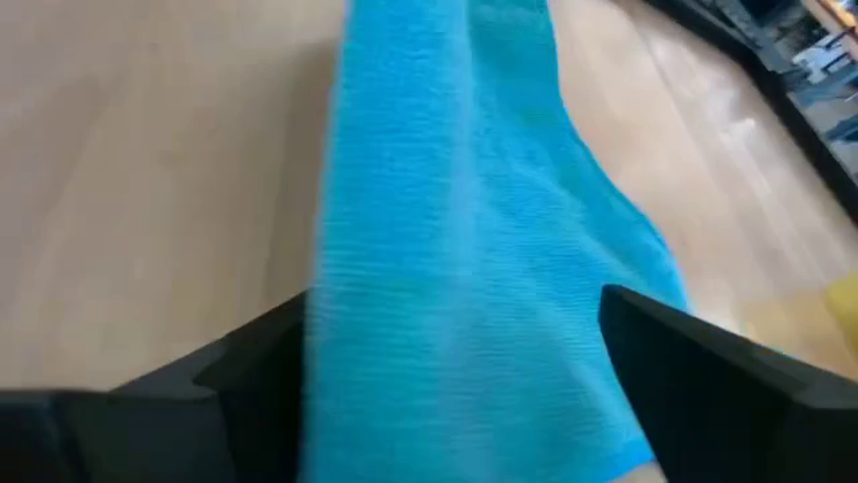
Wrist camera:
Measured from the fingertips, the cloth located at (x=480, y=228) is 1.7 in away.
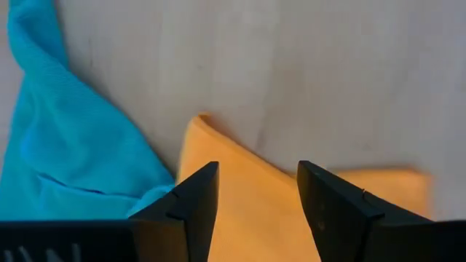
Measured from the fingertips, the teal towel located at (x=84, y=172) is 6.8 in away.
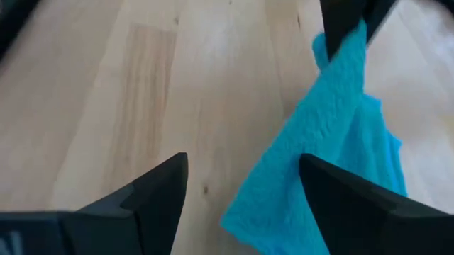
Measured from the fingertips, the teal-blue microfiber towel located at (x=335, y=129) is 2.0 in away.
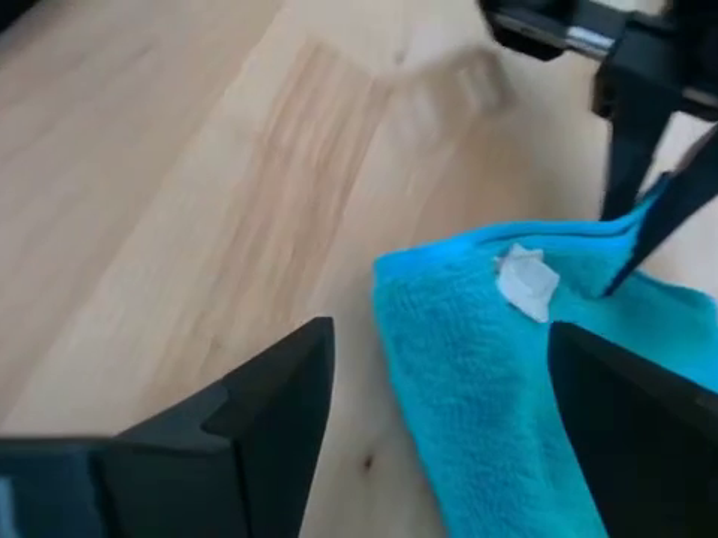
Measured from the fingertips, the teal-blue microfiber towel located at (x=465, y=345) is 1.4 in away.
